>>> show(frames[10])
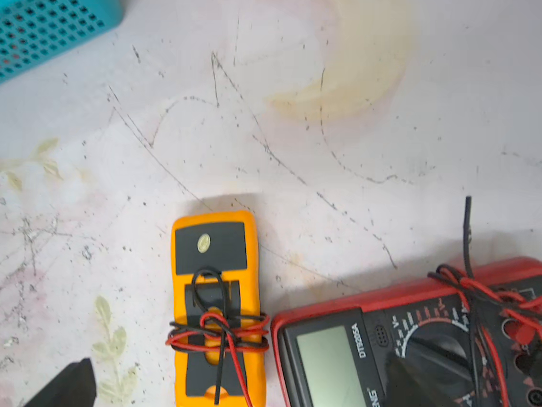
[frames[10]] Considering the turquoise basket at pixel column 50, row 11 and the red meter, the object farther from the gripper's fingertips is the turquoise basket.
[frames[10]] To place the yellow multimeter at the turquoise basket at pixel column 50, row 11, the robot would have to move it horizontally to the left in the image.
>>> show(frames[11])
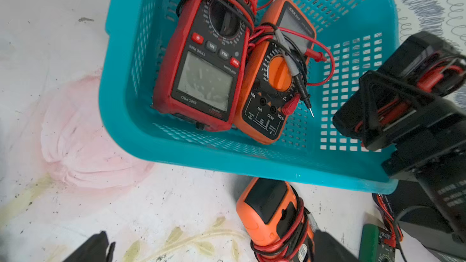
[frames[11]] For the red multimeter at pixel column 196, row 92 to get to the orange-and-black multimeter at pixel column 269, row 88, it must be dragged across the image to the right.
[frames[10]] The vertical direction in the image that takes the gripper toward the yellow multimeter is down.
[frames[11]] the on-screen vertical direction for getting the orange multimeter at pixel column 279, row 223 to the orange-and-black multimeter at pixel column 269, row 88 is up
